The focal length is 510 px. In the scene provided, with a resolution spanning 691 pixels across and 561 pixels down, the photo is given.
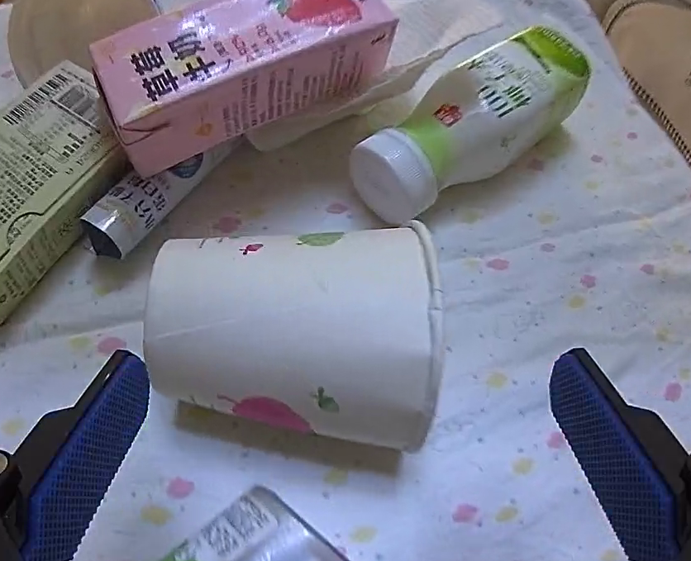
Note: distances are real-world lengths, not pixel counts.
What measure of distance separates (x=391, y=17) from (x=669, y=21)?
131.5 cm

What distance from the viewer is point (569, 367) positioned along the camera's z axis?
0.10 metres

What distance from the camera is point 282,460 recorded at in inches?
6.74

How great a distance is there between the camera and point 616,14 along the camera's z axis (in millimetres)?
1144

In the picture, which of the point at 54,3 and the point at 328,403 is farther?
the point at 54,3

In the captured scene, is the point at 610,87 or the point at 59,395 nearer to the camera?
the point at 59,395

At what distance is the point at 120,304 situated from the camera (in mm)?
192

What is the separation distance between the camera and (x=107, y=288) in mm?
195

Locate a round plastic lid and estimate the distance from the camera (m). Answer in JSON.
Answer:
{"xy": [79, 15], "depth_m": 0.200}

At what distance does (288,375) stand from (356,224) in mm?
104

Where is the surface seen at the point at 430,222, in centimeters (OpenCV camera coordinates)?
(4.0, -2.7, 23.4)

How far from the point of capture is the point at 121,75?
0.534 feet

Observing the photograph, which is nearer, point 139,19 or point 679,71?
point 139,19

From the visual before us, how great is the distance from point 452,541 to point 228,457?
8.4 cm

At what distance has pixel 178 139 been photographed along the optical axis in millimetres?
183

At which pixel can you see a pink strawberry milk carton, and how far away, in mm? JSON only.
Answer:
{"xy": [249, 68], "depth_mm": 172}

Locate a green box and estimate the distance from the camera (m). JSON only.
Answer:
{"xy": [14, 189], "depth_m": 0.176}

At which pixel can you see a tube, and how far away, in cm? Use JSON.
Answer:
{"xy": [137, 205], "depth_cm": 18.7}

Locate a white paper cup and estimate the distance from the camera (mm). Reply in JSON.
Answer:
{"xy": [294, 332], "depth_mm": 140}

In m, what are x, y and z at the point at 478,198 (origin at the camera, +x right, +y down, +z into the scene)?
(0.066, -0.040, 0.246)

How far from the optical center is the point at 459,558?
159 mm

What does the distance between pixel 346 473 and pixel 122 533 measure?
0.08 meters
